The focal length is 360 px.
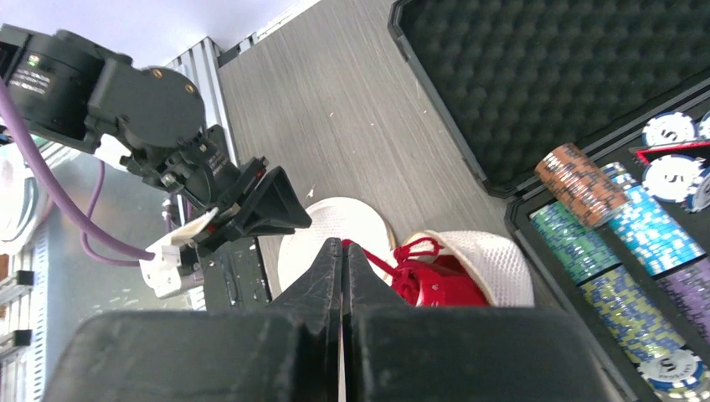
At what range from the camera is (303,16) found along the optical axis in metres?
0.613

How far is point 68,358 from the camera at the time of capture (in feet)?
0.106

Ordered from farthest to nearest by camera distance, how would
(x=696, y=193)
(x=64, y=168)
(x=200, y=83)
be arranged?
(x=64, y=168)
(x=200, y=83)
(x=696, y=193)

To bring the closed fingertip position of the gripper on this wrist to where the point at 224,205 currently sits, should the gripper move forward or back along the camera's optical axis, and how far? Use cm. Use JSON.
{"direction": "forward", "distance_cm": 17.4}

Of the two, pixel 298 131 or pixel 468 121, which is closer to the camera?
pixel 468 121

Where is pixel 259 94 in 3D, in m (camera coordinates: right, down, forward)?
(-0.153, -0.186, 0.605)

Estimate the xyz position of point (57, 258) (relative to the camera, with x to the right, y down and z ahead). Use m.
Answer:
(-0.570, 0.103, 0.696)

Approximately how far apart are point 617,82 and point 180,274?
42.2 cm

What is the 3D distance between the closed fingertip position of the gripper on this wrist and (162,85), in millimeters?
190

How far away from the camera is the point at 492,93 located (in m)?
0.348

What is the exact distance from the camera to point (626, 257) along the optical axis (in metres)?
0.302

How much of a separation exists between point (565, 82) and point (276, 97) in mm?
412

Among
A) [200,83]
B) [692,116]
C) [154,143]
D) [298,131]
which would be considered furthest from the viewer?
[200,83]

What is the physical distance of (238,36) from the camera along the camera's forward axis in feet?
2.348

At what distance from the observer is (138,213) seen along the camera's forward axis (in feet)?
2.096

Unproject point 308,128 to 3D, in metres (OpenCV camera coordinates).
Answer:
(-0.063, -0.115, 0.544)

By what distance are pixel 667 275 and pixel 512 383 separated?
13.53 inches

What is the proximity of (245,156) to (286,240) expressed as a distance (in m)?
0.170

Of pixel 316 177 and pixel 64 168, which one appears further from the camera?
pixel 64 168

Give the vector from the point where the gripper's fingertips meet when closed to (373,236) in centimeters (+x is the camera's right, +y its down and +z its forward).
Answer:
(3.0, 2.0, 29.7)

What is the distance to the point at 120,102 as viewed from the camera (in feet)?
0.770

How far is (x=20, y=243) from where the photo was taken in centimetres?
69.6

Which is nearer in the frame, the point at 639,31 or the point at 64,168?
the point at 639,31

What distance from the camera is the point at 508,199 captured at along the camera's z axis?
1.328 ft

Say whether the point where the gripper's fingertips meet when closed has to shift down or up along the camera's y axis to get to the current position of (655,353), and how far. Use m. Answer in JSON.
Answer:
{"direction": "down", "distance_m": 0.092}

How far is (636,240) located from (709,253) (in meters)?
0.048

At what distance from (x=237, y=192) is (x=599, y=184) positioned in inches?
12.07
